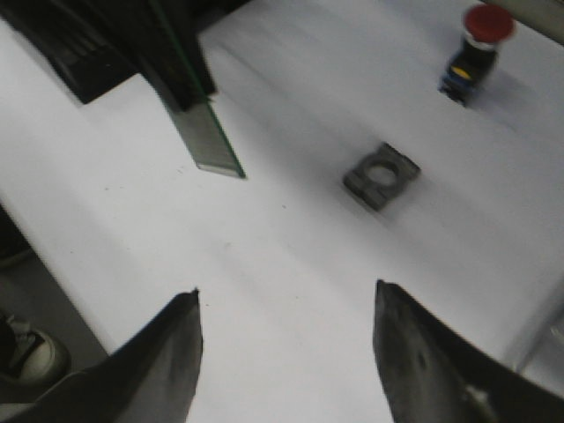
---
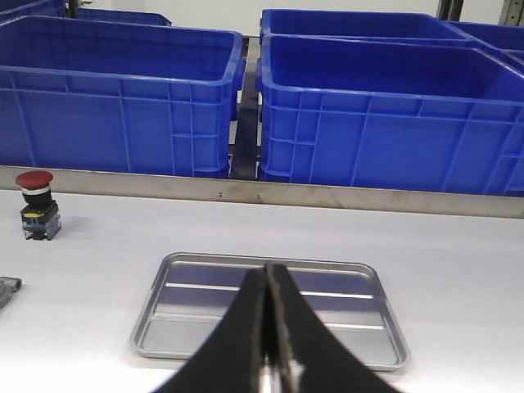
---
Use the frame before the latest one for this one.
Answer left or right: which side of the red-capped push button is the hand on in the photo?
left
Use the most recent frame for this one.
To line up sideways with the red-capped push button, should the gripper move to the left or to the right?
left
